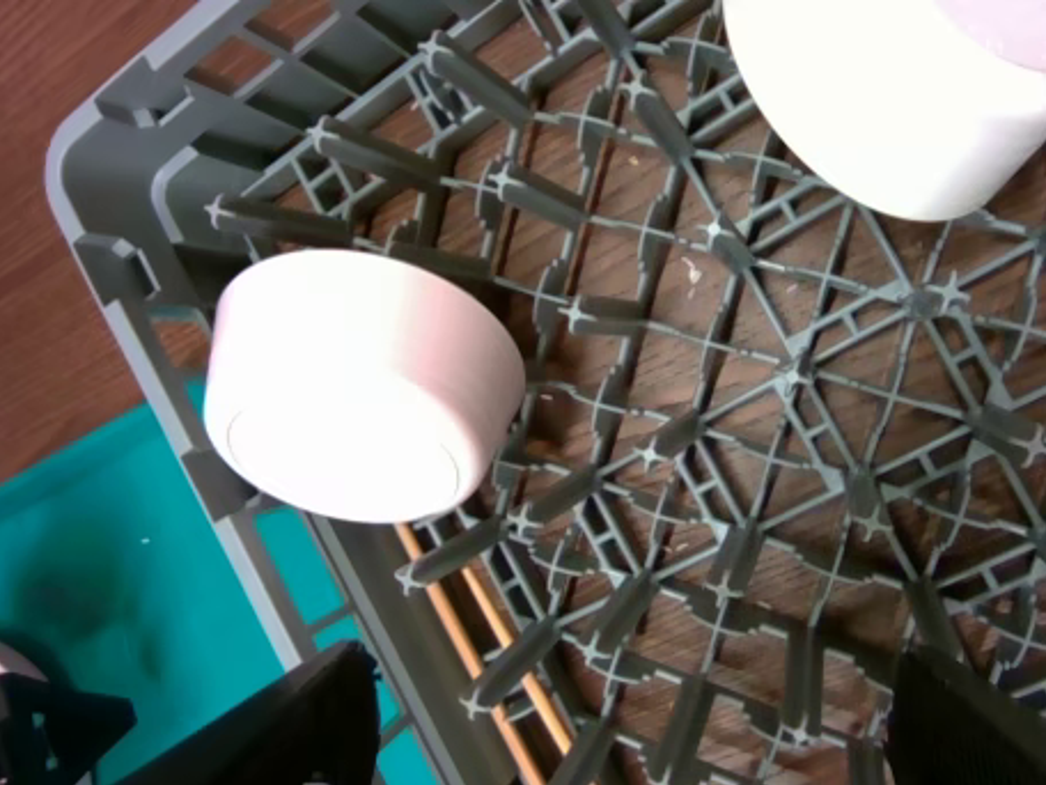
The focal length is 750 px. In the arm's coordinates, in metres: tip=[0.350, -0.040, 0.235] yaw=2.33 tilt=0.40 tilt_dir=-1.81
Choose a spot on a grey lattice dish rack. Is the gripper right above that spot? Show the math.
Grey lattice dish rack: at (771, 503)
Going straight down, the gripper lands at: (756, 442)
Gap right in the picture ~ 0.006 m
Gap up in the picture ~ -0.027 m
Picture right, in the arm's axes = (cos(yaw), sin(yaw)) = (cos(2.33), sin(2.33)) = (-0.688, 0.725)
Picture up, in the arm's axes = (-sin(yaw), cos(yaw)) = (-0.725, -0.688)
Move = gap right * picture right + gap up * picture up = 0.006 * (-0.688, 0.725) + (-0.027) * (-0.725, -0.688) = (0.015, 0.023) m
New position = tip + move = (0.350, -0.040) + (0.015, 0.023) = (0.365, -0.017) m
Length of the move = sqrt(0.015**2 + 0.023**2) = 0.027 m
Lined up (within 0.02 m)? 0.027 >= 0.02, so no
